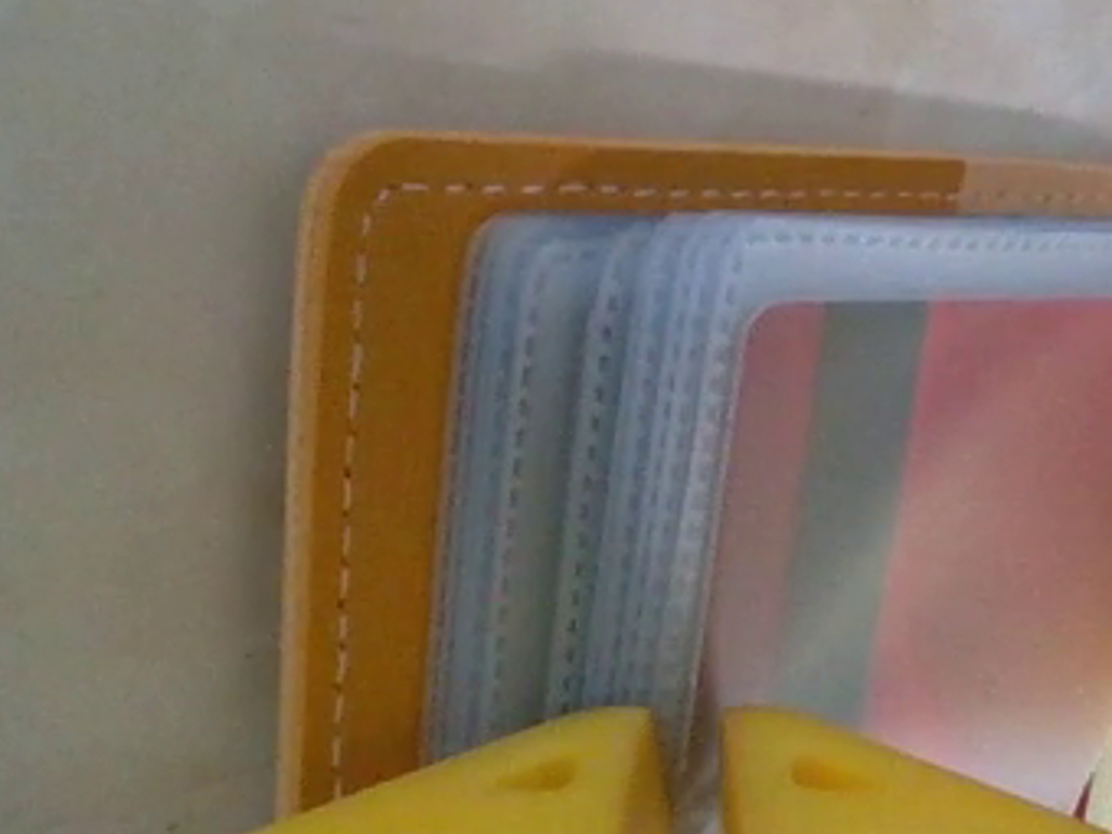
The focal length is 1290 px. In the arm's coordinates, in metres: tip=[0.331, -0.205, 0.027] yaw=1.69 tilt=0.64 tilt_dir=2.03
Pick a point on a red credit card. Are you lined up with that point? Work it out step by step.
Red credit card: at (969, 521)
Spot straight below the gripper: (679, 768)
Error right in the picture ≈ 0.027 m
Error up in the picture ≈ 0.014 m
Picture right, in the arm's axes = (cos(yaw), sin(yaw)) = (cos(1.69), sin(1.69)) = (-0.119, 0.993)
Picture up, in the arm's axes = (-sin(yaw), cos(yaw)) = (-0.993, -0.119)
Move = error right · picture right + error up · picture up = 0.027 · (-0.119, 0.993) + 0.014 · (-0.993, -0.119) = (-0.017, 0.025) m
Target = tip + move = (0.331, -0.205) + (-0.017, 0.025) = (0.314, -0.180) m
Distance to move = √((-0.017)² + 0.025²) = 0.030 m
Lined up (within 0.02 m)? 0.030 ≥ 0.02, so no
